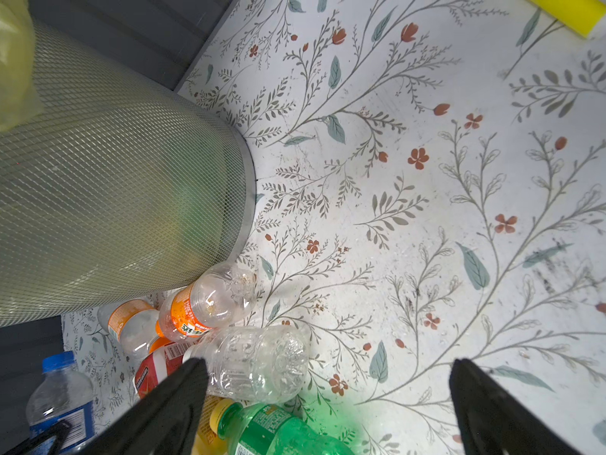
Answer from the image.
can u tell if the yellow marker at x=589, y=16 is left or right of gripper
right
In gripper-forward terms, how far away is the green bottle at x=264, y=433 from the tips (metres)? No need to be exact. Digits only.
0.07
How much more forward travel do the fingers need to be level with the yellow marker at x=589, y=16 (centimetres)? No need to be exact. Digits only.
13
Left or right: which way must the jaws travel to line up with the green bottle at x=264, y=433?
left
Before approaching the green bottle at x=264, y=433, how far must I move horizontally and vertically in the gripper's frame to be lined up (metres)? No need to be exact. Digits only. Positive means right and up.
(-0.06, -0.17)
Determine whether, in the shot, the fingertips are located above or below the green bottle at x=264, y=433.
above
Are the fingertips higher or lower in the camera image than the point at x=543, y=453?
higher
